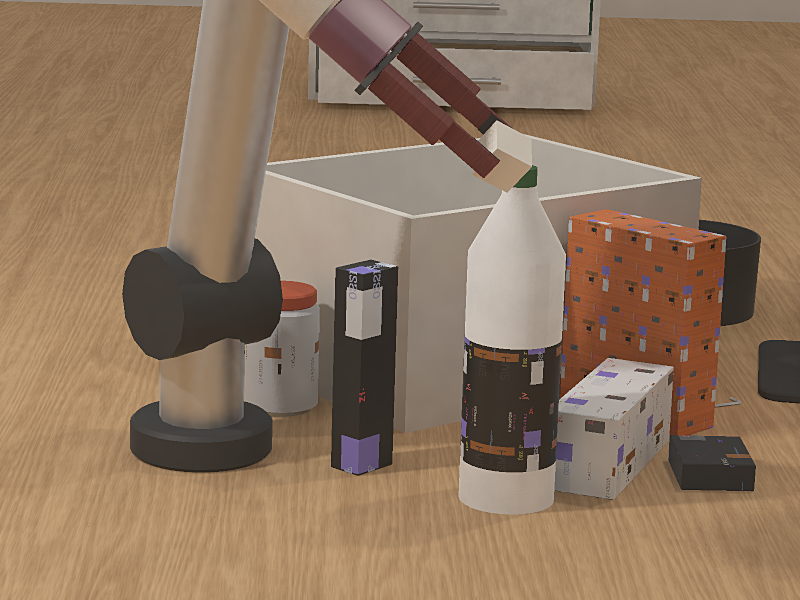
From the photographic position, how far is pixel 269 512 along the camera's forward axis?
2.02 metres

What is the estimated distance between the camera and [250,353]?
7.492 feet

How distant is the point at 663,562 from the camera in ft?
6.32

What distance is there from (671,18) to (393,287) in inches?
136.29

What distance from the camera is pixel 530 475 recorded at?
6.644 feet

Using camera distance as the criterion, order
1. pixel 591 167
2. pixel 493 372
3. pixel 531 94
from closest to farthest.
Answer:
1. pixel 493 372
2. pixel 591 167
3. pixel 531 94

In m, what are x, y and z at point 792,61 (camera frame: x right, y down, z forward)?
(0.841, -0.511, 4.812)

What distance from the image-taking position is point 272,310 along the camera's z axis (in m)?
2.13

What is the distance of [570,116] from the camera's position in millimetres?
4066

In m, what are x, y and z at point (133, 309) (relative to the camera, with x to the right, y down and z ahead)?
(-0.253, 0.009, 2.131)

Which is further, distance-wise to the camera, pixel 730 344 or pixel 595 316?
pixel 730 344

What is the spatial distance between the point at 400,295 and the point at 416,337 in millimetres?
45

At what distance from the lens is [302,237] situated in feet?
7.70

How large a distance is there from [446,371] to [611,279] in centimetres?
19.3

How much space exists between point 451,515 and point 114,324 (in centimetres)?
71.9

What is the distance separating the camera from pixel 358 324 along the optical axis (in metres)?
2.08

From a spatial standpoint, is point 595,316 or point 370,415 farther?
point 595,316
